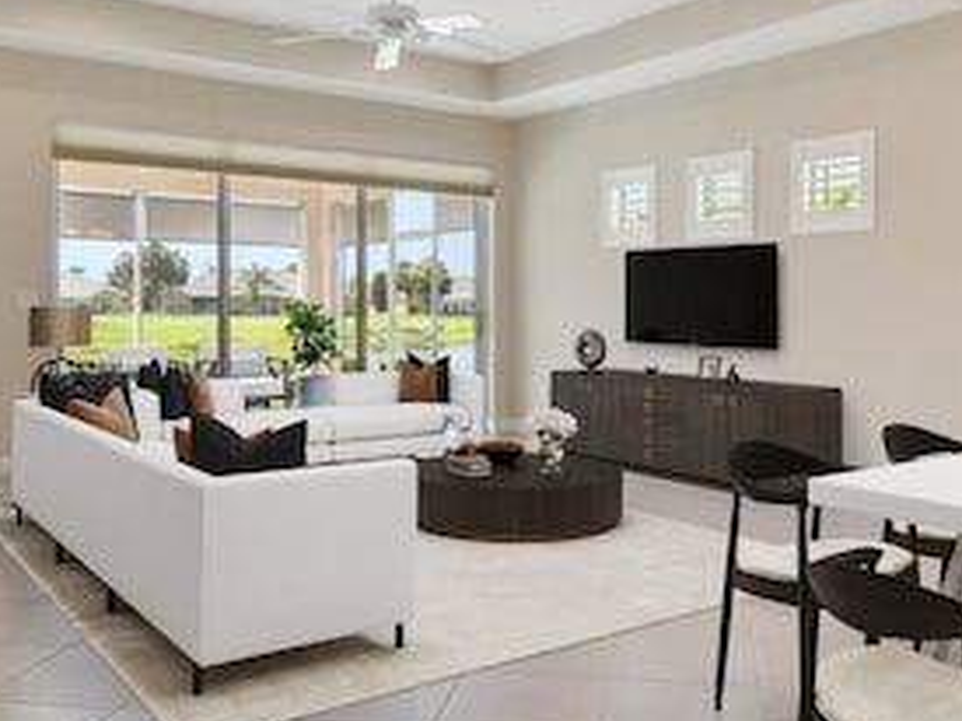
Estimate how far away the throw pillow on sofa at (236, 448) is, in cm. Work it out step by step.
Endpoints: (187, 444), (307, 450)
True span ≈ 40.5 cm
Span in the image = √((307 - 187)² + (450 - 444)²) = 120 px
Focal length ≈ 1010 px
Depth = focal length · true span / span in the image = 1010 · 40.5 / 120 = 340.9 cm
